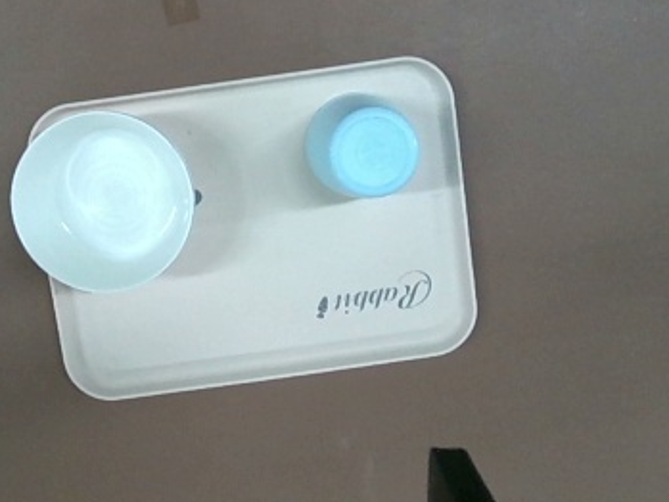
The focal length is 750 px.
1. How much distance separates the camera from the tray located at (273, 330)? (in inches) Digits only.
21.9
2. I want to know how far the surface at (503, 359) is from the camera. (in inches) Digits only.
22.9
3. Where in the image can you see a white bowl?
(100, 202)
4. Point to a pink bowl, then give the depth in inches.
not in view
